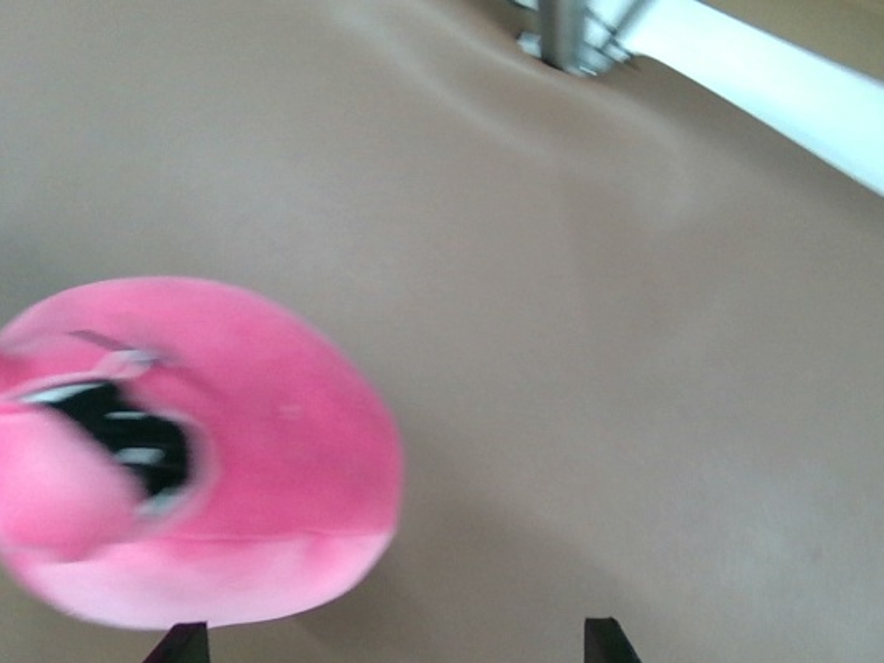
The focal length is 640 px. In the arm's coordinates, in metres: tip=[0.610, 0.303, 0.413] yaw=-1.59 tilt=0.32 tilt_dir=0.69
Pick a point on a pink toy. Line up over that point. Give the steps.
Pink toy: at (157, 435)
Spot straight below the gripper: (524, 521)
Gap right in the picture ≈ -0.116 m
Gap up in the picture ≈ 0.057 m
Picture right, in the arm's axes = (cos(yaw), sin(yaw)) = (cos(-1.59), sin(-1.59)) = (-0.019, -1.000)
Picture up, in the arm's axes = (-sin(yaw), cos(yaw)) = (1.000, -0.019)
Move = gap right × picture right + gap up × picture up = -0.116 × (-0.019, -1.000) + 0.057 × (1.000, -0.019) = (0.059, 0.115) m
New position = tip + move = (0.610, 0.303) + (0.059, 0.115) = (0.669, 0.418) m
Length of the move = √(0.059² + 0.115²) = 0.129 m
Lined up to begin with (within 0.02 m)? 0.129 ≥ 0.02, so no
